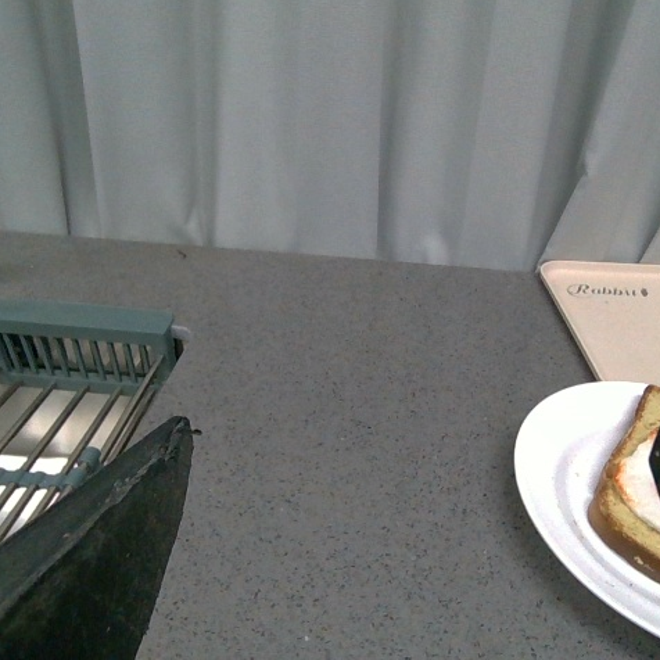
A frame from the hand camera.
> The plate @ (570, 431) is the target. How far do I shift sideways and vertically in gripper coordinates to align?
right 14.8 centimeters, down 20.6 centimeters
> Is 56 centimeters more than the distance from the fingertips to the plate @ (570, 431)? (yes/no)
yes
